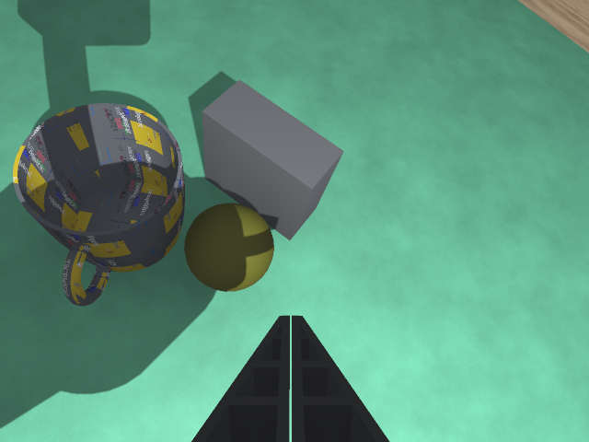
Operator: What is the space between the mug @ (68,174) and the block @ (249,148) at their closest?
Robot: 2.7cm
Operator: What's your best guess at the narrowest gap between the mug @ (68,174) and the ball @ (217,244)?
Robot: 0.8cm
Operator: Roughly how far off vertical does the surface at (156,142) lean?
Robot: 2 degrees
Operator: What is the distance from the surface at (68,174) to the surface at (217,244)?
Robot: 13.2cm
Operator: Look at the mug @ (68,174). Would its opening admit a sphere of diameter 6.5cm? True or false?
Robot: true
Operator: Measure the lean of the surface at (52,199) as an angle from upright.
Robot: 5 degrees
